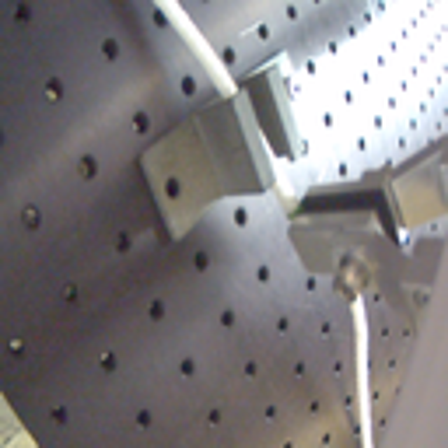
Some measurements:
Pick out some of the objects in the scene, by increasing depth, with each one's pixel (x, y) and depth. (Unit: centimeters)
- metal bracket: [267, 92], 14.0 cm
- white cable: [225, 85], 14.2 cm
- metal bracket: [218, 152], 14.6 cm
- white cable: [358, 309], 19.6 cm

